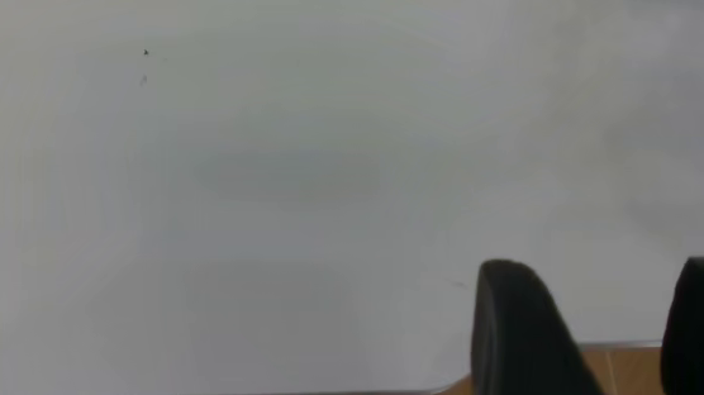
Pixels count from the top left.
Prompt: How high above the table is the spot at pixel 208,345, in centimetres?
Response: Its height is 0.0 centimeters.

